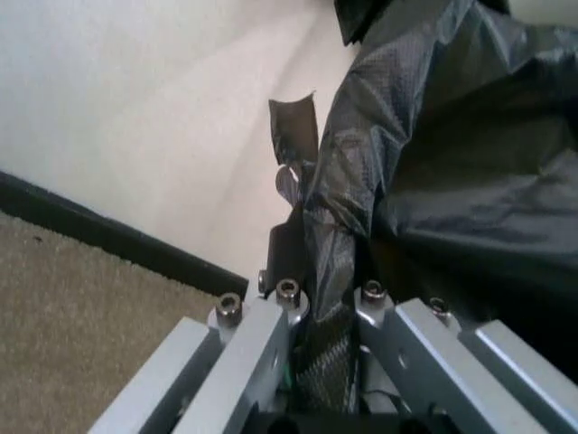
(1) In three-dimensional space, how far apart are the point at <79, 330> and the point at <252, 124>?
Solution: 11.8 inches.
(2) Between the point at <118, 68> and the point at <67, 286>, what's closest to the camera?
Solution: The point at <118, 68>.
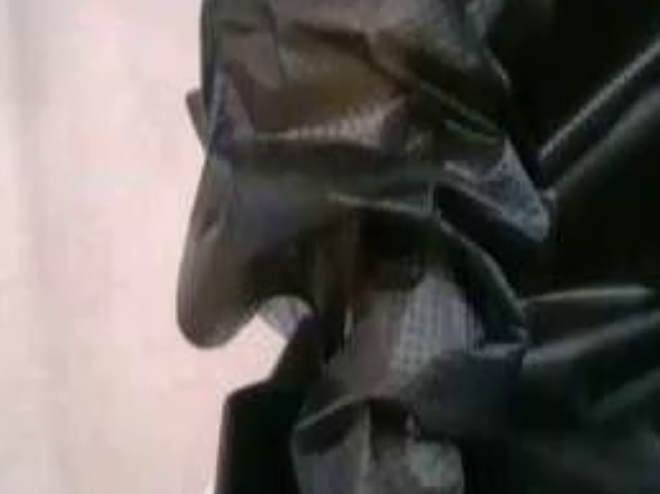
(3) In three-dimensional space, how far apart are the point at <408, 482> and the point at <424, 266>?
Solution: 0.9 inches.
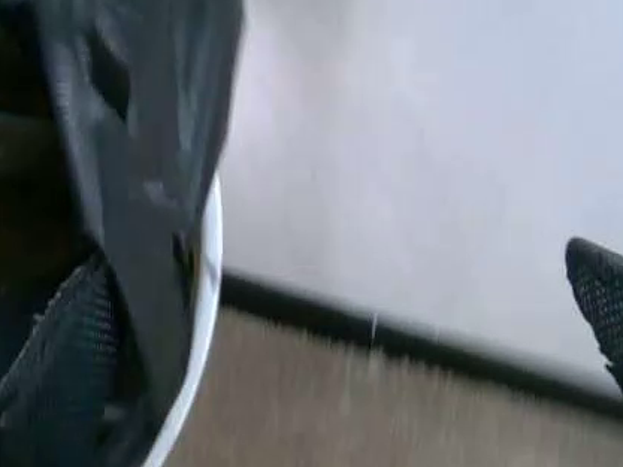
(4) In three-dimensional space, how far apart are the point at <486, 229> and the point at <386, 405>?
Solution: 8.0 inches.
